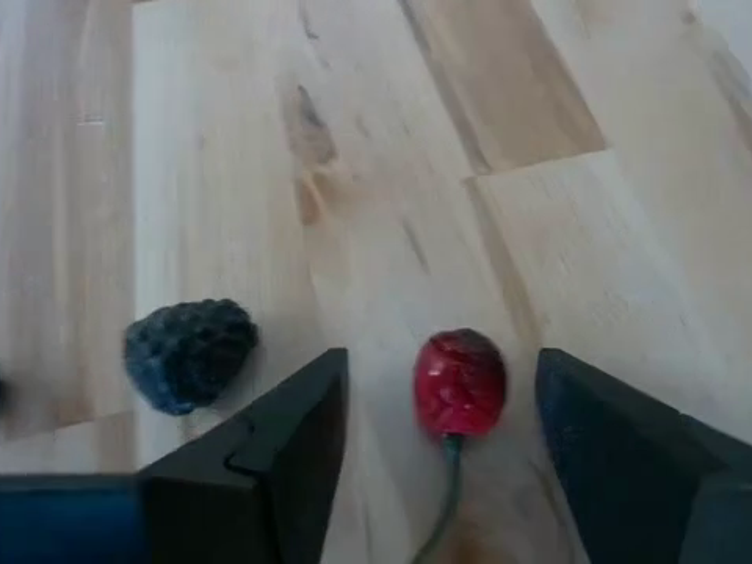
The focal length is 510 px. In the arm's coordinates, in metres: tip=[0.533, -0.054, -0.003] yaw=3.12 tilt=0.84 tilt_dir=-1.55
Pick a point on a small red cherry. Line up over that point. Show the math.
Small red cherry: pixel (459, 381)
Going straight down, the gripper lands at: (453, 375)
Gap right in the picture ≈ 0.000 m
Gap up in the picture ≈ -0.005 m
Picture right, in the arm's axes = (cos(yaw), sin(yaw)) = (cos(3.12), sin(3.12)) = (-1.000, 0.022)
Picture up, in the arm's axes = (-sin(yaw), cos(yaw)) = (-0.022, -1.000)
Move = gap right × picture right + gap up × picture up = 0.000 × (-1.000, 0.022) + (-0.005) × (-0.022, -1.000) = (0.000, 0.005) m
New position = tip + move = (0.533, -0.054) + (0.000, 0.005) = (0.533, -0.049) m
Length of the move = √(0.000² + 0.005²) = 0.005 m
Lined up before moving (within 0.02 m)? 0.005 < 0.02, so yes
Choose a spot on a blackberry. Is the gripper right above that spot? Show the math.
Blackberry: pixel (190, 353)
Going straight down, the gripper lands at: (453, 375)
Gap right in the picture ≈ -0.053 m
Gap up in the picture ≈ 0.001 m
Picture right, in the arm's axes = (cos(yaw), sin(yaw)) = (cos(3.12), sin(3.12)) = (-1.000, 0.022)
Picture up, in the arm's axes = (-sin(yaw), cos(yaw)) = (-0.022, -1.000)
Move = gap right × picture right + gap up × picture up = -0.053 × (-1.000, 0.022) + 0.001 × (-0.022, -1.000) = (0.053, -0.002) m
New position = tip + move = (0.533, -0.054) + (0.053, -0.002) = (0.586, -0.056) m
Length of the move = √(0.053² + (-0.002)²) = 0.053 m
Lined up (within 0.02 m)? 0.053 ≥ 0.02, so no
